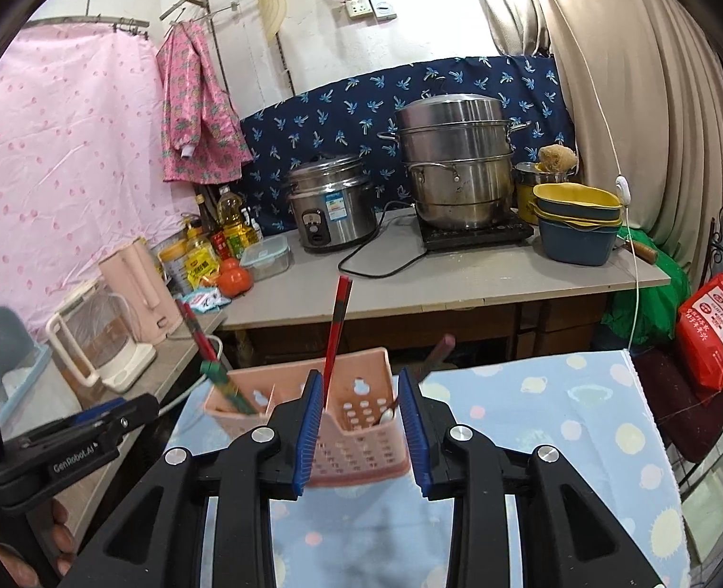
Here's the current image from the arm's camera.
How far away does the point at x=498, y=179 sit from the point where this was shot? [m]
Maybe 0.600 m.
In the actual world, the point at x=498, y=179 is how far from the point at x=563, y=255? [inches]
Just about 9.0 in.
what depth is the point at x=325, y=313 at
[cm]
Looks like 57.9 cm.
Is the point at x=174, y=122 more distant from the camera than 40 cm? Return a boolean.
True
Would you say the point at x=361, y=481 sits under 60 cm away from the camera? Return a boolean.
True
